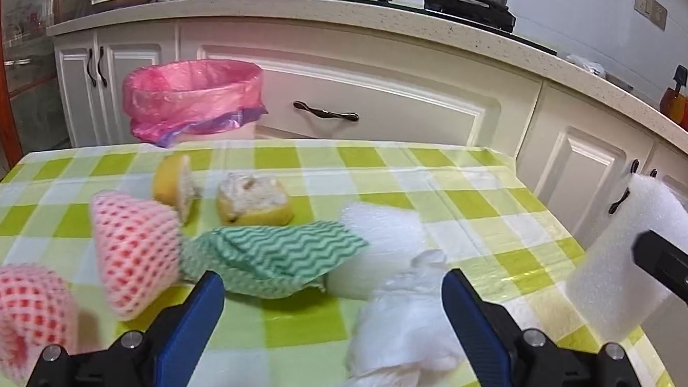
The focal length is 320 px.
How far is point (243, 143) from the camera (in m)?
0.423
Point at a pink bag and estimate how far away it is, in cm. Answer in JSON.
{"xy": [187, 96], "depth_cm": 38.8}
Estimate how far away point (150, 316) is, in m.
0.190
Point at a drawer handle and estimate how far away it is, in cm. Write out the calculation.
Location: (299, 105)
Edges: (293, 105), (359, 120)
Size in the image = √((359 - 293)² + (120 - 105)²) = 68 px
Physical size ≈ 13.1 cm
Depth = focal length × physical size / size in the image = 320 × 13.1 / 68 = 61.6 cm
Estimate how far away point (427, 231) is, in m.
0.311
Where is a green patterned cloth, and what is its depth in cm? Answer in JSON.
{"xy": [279, 355], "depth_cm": 18.7}
